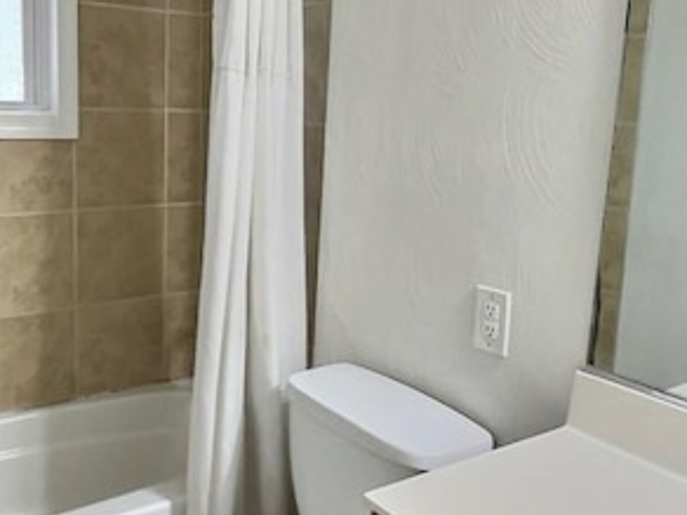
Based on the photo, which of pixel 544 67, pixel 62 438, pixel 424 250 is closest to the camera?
pixel 544 67

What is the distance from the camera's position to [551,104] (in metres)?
1.38

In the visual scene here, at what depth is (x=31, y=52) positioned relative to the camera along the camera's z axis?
223 centimetres

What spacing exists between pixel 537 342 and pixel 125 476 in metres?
1.59

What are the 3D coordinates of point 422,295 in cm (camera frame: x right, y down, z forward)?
(16, 8, 166)

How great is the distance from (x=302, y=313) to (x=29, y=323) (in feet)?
3.24

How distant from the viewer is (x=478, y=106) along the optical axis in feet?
4.91

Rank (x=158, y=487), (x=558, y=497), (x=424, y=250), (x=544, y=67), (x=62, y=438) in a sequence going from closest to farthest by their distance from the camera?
(x=558, y=497)
(x=544, y=67)
(x=424, y=250)
(x=158, y=487)
(x=62, y=438)

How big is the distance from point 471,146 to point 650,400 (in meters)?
0.55

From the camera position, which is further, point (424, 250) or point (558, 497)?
point (424, 250)

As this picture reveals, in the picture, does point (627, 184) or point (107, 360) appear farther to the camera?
point (107, 360)

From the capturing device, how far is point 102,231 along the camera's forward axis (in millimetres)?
2417

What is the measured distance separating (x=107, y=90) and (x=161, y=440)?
1152 millimetres

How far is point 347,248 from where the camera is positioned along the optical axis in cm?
183

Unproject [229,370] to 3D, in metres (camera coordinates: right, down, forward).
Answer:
(-0.26, 0.26, 1.79)

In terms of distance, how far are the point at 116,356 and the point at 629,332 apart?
5.64 ft

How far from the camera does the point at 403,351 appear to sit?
67.8 inches

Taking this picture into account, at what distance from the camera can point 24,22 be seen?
2.21 meters

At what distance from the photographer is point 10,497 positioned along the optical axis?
230cm

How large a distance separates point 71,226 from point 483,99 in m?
1.41

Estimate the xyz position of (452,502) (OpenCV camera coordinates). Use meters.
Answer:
(0.15, 0.34, 1.11)

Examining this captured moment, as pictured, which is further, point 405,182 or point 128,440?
point 128,440

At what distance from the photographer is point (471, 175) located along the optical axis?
5.00ft
